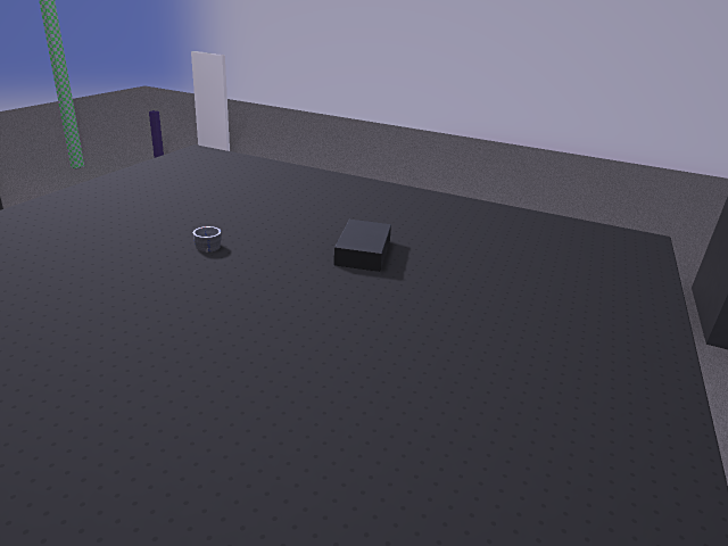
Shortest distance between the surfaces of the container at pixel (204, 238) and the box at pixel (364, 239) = 13.5 cm
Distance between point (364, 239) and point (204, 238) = 18.1 cm
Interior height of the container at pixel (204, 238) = 1.7 cm
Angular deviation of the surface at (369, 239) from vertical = 90 deg
